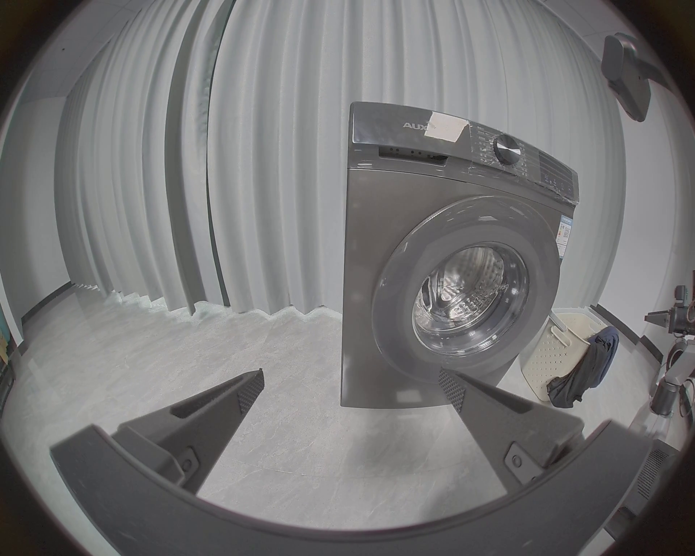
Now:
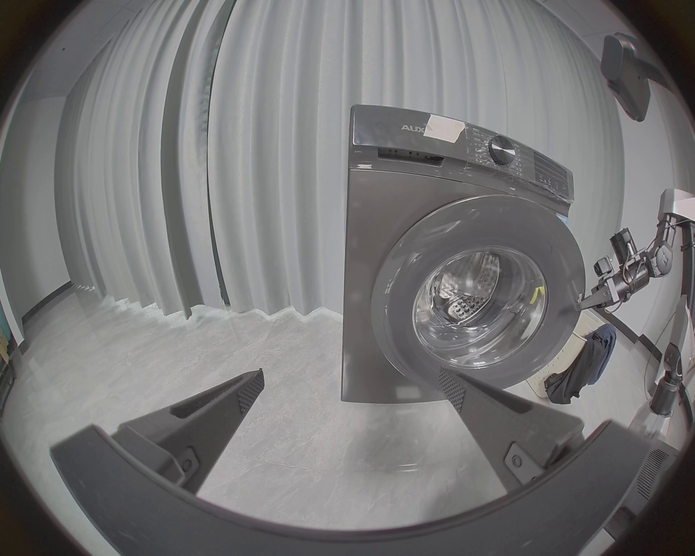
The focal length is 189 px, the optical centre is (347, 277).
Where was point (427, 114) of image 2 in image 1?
[429, 111]
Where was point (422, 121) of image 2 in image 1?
[424, 119]
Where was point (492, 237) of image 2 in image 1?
[496, 239]
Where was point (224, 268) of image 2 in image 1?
[223, 270]
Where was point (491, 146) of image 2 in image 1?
[496, 145]
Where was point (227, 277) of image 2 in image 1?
[226, 279]
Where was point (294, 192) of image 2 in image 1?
[294, 193]
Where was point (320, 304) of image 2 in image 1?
[320, 303]
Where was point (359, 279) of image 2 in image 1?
[359, 282]
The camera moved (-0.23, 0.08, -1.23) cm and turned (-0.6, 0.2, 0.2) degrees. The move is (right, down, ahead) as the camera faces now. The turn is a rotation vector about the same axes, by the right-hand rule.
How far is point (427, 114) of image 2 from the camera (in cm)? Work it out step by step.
Same point in image 1: (429, 111)
Lens distortion: too large to triangulate
Estimated depth ≈ 25.6 cm
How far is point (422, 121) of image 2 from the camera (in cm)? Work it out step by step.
Same point in image 1: (424, 119)
Lens distortion: too large to triangulate
Estimated depth ≈ 26.1 cm
